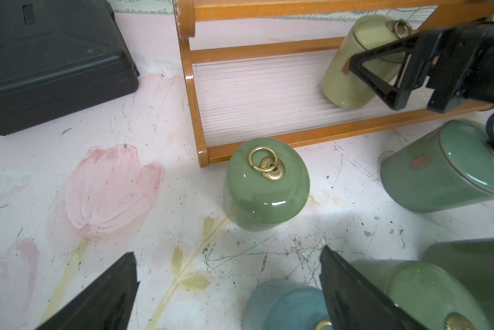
Question: to point at the flat black case at (35,63) how must the gripper move in left right and up down
[millimetres] Roughly is fine.
Answer: Left: 223 mm; up: 77 mm

Question: How far in front of the tool tip does the flat black case at (35,63) sit along the tool axis, ignoring sideways offset, in millimetres? Roughly is fine.
Answer: 178 mm

